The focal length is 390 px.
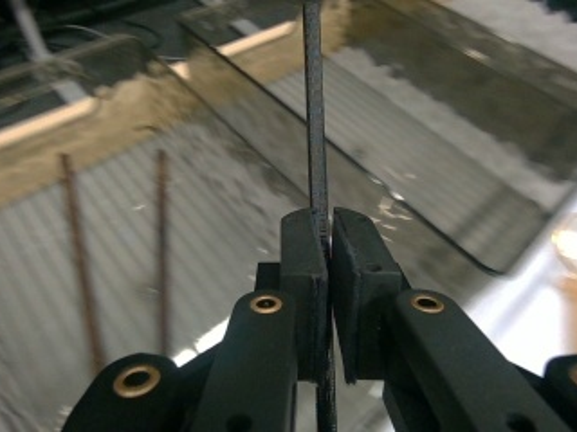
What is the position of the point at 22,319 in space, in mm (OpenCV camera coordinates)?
(-147, 57, 214)

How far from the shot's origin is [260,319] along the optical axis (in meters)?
0.067

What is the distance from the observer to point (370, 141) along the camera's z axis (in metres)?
0.322

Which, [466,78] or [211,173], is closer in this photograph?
[211,173]

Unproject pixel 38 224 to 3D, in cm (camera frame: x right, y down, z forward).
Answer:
(-16.0, 0.5, 24.8)

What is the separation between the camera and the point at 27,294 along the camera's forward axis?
0.728 feet

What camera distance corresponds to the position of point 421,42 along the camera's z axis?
30.7 cm

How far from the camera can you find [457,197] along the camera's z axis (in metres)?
0.295

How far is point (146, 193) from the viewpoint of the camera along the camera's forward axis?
0.882 feet

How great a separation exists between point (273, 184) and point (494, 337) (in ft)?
0.533

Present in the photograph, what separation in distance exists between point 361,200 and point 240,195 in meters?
0.077

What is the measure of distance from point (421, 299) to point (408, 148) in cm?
26.9

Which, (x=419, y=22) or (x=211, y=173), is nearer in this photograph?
(x=211, y=173)

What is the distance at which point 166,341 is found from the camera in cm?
21.4

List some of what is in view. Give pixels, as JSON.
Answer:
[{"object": "stick", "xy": [314, 108]}]

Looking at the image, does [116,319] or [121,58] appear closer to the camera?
[116,319]

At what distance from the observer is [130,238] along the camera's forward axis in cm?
24.8
